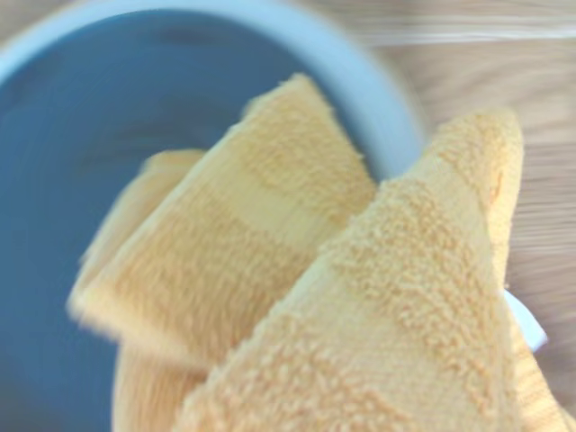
What's the distance to the spot at pixel (506, 82) from the camera position, in m? Format: JSON
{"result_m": 0.26}
So how far away from us is the spot at pixel (550, 211) in this picture, in m? Format: JSON
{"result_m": 0.27}
What distance is there between the spot at pixel (65, 95) and the spot at pixel (506, 82), in m? Format: JSON
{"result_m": 0.21}
What depth does the camera see the spot at pixel (450, 86) at, in m? Format: JSON
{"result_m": 0.26}
Is the spot at pixel (185, 51) out past 0.4 m from the camera? Format: JSON
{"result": false}
